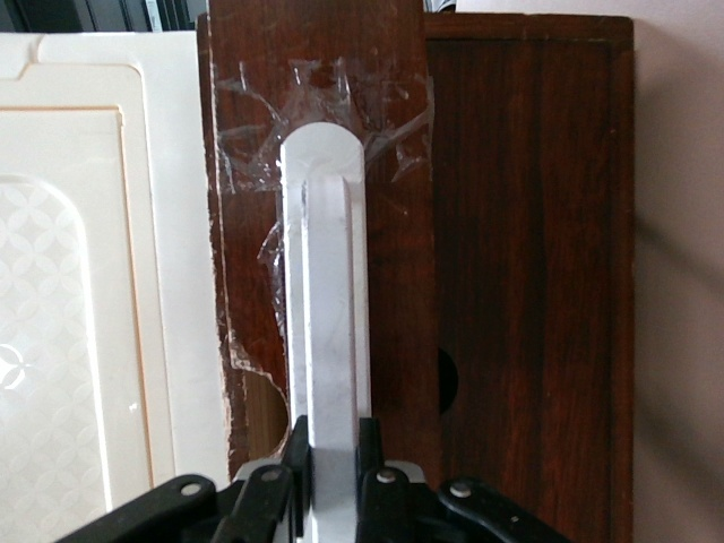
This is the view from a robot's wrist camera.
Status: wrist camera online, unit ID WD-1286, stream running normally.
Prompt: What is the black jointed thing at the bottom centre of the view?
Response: Part of the gripper

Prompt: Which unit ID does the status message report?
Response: WD-1286

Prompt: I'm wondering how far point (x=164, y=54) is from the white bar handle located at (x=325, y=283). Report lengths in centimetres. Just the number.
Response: 15.2

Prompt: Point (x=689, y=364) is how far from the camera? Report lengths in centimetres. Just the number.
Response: 19.8

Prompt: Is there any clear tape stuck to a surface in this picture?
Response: Yes, there is.

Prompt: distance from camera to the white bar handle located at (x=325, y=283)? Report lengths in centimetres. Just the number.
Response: 13.4

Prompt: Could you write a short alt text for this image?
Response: A robot gripper in front of dark brown wooden furniture beside a cream-coloured patterned panel.

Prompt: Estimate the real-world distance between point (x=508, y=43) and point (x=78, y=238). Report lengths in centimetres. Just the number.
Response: 22.8

